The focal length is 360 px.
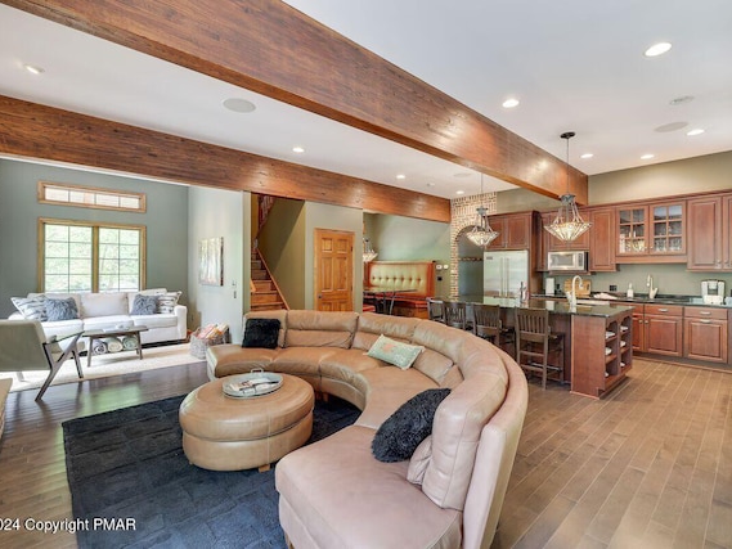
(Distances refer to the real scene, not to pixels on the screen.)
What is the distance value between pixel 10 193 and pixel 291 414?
23.9ft

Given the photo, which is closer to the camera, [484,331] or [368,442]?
[368,442]

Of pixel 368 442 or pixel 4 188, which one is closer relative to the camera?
pixel 368 442

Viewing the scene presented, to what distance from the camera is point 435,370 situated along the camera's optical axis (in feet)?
10.3

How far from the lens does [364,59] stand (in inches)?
110

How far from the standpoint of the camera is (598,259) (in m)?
6.13

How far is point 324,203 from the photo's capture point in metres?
6.40

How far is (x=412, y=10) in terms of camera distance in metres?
2.34

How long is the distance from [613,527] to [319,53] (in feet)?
11.4

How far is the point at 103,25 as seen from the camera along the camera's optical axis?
185 centimetres

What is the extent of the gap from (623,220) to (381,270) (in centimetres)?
621

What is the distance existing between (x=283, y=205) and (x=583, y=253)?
5685 mm

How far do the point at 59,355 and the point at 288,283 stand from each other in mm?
3296

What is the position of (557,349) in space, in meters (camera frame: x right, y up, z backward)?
(2.47, -0.96, -4.48)

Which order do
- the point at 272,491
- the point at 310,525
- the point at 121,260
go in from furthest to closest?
the point at 121,260 > the point at 272,491 > the point at 310,525

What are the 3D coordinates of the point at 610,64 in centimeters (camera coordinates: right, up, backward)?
(205, 175, -289)

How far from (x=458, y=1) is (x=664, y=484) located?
3.46 m

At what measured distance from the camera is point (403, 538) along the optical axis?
1298 millimetres

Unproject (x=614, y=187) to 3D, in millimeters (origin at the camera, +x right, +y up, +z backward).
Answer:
(4355, 1531, -6060)

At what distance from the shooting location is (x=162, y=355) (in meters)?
6.07

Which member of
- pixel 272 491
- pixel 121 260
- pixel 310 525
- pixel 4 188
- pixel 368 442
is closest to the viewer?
pixel 310 525

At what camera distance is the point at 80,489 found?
245 centimetres

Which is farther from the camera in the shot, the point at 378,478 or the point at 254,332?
the point at 254,332
